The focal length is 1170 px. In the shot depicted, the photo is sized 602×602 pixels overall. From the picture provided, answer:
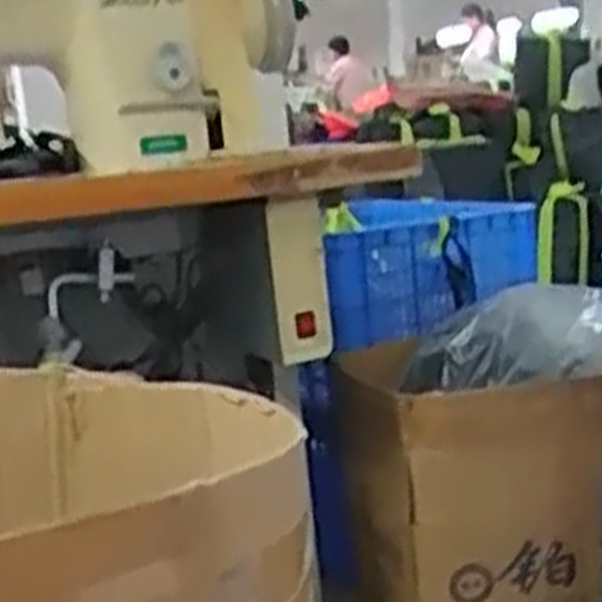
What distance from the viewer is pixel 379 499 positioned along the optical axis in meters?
1.624

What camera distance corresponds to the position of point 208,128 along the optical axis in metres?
1.426

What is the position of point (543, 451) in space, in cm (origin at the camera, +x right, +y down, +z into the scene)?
(30.3, 18.6, 143.7)

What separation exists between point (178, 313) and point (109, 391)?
69.4cm

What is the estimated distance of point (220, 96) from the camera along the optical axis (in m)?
1.447

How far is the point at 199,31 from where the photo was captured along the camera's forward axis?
57.28 inches

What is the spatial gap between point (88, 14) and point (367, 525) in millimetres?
785

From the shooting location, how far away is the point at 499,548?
4.928 feet

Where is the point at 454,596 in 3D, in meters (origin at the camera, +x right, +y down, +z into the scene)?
(0.206, 0.397, 1.539)

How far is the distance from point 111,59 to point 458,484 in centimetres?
66.5

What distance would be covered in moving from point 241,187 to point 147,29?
0.805 feet

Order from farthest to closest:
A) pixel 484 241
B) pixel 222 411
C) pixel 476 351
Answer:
pixel 484 241 > pixel 476 351 > pixel 222 411

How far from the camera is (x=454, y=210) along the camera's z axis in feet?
6.423

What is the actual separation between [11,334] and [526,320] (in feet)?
2.308

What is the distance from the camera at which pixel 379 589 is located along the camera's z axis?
65.51 inches

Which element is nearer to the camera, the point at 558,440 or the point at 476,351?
the point at 558,440

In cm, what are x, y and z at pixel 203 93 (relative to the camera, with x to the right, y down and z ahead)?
(-11.2, -24.2, 143.4)

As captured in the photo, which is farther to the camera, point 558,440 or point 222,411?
point 558,440

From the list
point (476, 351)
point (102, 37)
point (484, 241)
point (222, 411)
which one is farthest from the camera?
point (484, 241)

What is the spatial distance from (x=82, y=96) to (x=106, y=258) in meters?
0.190

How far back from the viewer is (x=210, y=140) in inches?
55.94

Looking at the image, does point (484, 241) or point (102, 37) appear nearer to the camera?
point (102, 37)

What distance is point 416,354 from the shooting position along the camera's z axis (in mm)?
1699
